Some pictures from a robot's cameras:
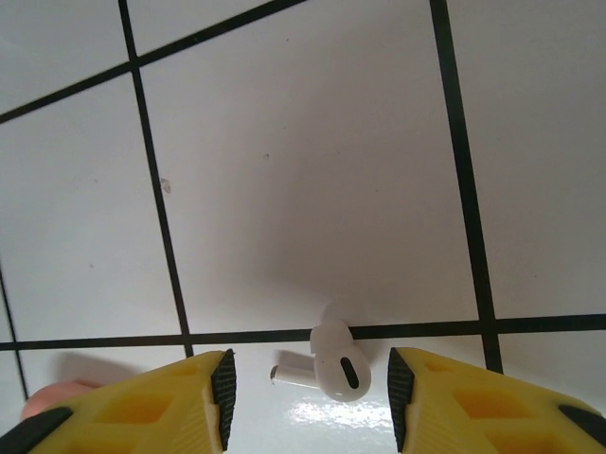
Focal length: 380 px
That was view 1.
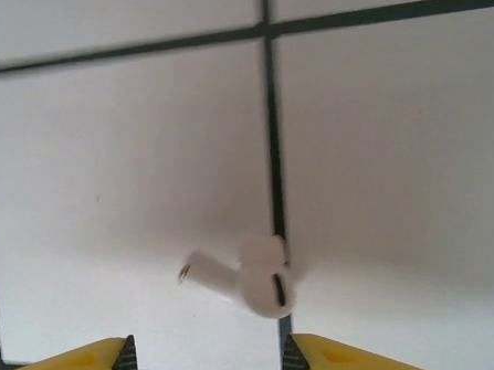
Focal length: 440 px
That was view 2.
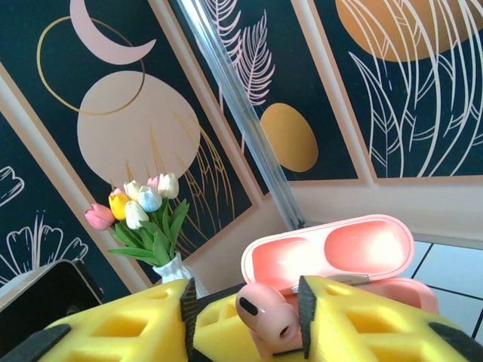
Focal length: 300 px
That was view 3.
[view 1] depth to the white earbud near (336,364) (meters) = 0.108
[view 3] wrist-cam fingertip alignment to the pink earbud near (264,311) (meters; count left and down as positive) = (-0.005, 0.006)
